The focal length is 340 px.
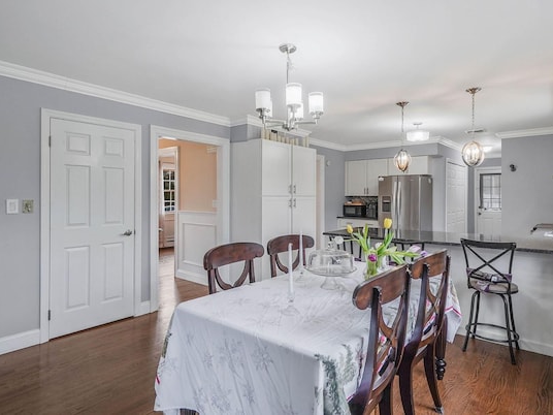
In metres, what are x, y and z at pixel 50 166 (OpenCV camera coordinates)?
(-1.99, -0.36, 3.14)

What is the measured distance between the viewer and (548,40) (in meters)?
2.25

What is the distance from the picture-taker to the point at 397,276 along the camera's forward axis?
136cm

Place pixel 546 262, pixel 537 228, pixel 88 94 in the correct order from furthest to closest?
pixel 537 228 > pixel 88 94 > pixel 546 262

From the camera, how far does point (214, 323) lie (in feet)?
4.84

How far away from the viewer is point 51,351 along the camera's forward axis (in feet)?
9.65

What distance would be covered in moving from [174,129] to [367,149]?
151 inches

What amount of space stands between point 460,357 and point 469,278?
0.64 m

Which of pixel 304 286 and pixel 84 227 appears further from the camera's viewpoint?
pixel 84 227

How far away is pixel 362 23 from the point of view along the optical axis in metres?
2.10

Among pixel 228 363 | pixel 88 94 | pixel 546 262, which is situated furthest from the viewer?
pixel 88 94

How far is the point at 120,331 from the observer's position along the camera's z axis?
3335 millimetres

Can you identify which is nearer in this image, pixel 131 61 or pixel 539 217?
pixel 131 61

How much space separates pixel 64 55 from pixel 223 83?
1.23 meters

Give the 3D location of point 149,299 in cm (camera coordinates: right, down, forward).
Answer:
(-140, 102, 388)

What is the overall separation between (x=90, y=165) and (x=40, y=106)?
619 millimetres

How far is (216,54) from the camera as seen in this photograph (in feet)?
8.52

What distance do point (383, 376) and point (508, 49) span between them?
2.42 meters

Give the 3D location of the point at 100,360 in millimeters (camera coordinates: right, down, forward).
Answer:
(-1363, 1193, 2748)

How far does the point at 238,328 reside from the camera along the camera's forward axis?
4.56ft

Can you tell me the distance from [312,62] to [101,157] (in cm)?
224

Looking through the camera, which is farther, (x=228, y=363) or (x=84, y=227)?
(x=84, y=227)

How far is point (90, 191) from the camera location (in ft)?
11.2
